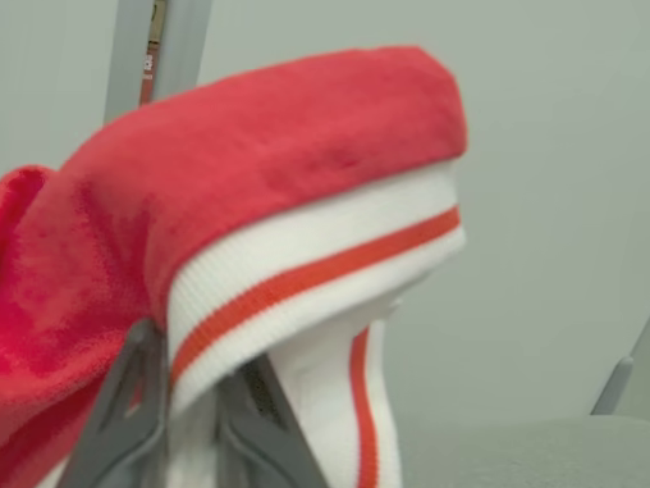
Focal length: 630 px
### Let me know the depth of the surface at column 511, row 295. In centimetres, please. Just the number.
95.7

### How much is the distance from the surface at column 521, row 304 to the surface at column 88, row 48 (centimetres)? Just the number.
72.0

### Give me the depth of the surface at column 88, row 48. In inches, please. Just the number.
19.4

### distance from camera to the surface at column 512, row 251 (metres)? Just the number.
0.918

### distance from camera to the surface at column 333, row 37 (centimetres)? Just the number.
62.7

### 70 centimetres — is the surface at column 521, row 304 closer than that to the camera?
No.

